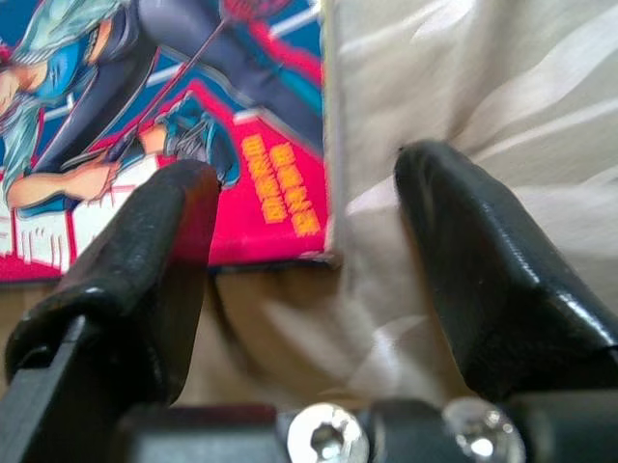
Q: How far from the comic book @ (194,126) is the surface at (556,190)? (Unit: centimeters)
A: Just about 10.8cm.
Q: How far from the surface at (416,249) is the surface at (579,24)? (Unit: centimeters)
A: Just about 6.8cm.
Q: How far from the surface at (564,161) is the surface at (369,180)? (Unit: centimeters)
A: Just about 4.7cm.
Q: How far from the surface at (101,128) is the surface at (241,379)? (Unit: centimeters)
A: Just about 10.9cm.
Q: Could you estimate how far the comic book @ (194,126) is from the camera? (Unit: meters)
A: It's roughly 0.131m from the lens.
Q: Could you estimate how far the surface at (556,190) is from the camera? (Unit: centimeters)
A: Approximately 8.8cm.
